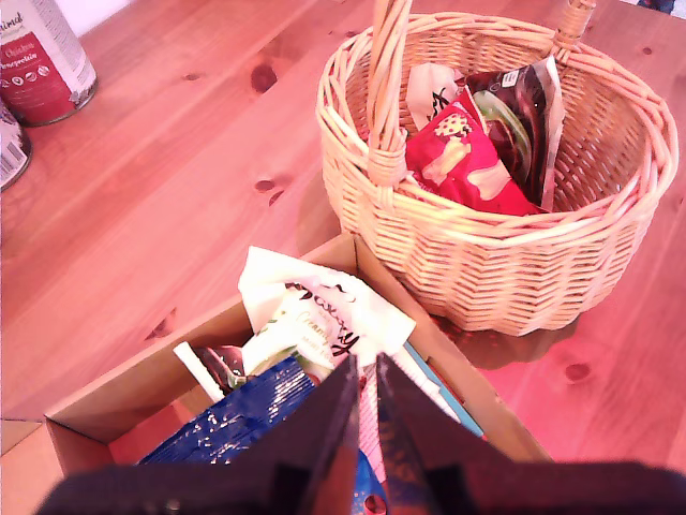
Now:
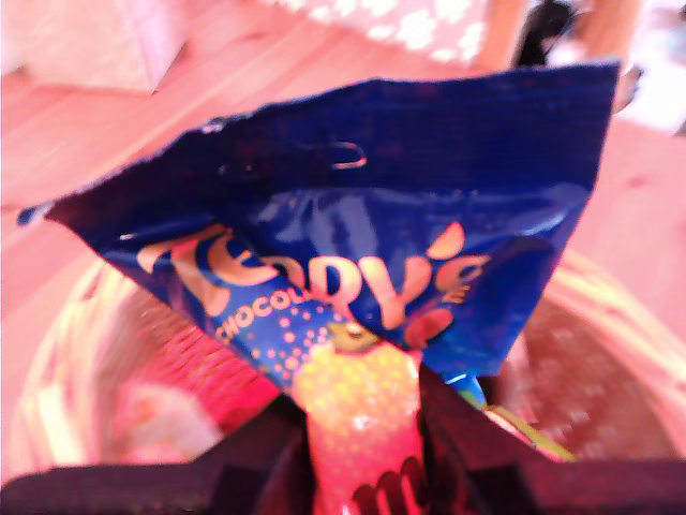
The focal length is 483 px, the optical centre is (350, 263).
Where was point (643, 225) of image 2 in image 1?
[649, 79]
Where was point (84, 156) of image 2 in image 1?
[237, 42]
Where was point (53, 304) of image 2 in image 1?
[244, 132]
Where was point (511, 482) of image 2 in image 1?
on the gripper
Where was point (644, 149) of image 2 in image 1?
[654, 30]
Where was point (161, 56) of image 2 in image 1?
out of view
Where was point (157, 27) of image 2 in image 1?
out of view
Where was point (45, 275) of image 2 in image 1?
[233, 116]
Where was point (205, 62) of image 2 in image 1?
out of view
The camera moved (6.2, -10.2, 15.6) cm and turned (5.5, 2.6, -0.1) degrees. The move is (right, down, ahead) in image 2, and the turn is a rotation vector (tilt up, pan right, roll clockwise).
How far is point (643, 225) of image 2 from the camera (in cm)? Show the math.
Same point in image 1: (649, 79)
Lens distortion: small
With the camera's turn undone = (649, 79) rotated by (-5.5, -2.6, 0.1) degrees = (611, 135)
Disparity in y = 135 - 225 = -90 px
Pixels from centre = 135 - 263 = -128 px
Depth = (focal length * move down - pixels from centre * move ahead) / disparity = (483 * (-10.2) - (-128) * 15.6) / (-90) = (-4926.6 - (-1996.8)) / (-90) = -2929.8 / (-90) = 32.6 cm
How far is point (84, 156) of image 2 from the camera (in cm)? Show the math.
Same point in image 1: (237, 42)
Lens distortion: small
With the camera's turn undone = (237, 42) rotated by (-5.5, -2.6, 0.1) degrees = (219, 94)
Disparity in x = 219 - 84 = 135 px
Pixels from centre = 219 - 350 = -131 px
Depth = (focal length * move right - pixels from centre * move ahead) / disparity = (483 * 6.2 - (-131) * 15.6) / 135 = (2994.6 - (-2043.6)) / 135 = 5038.2 / 135 = 37.3 cm
